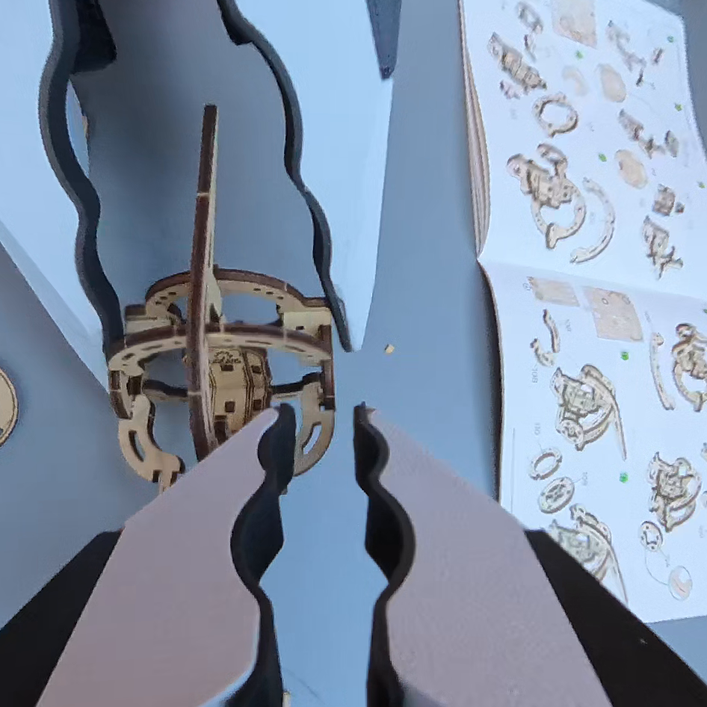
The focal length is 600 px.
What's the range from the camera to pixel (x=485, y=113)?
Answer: About 270 millimeters.
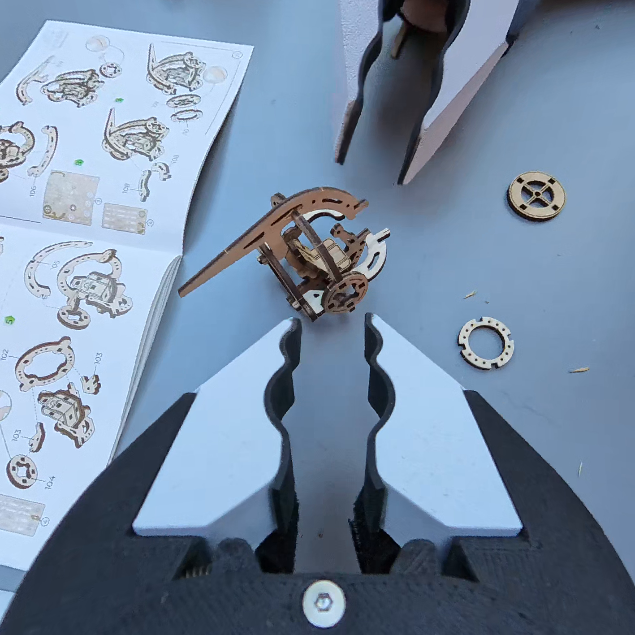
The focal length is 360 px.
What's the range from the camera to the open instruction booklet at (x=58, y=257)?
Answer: About 192 millimeters.
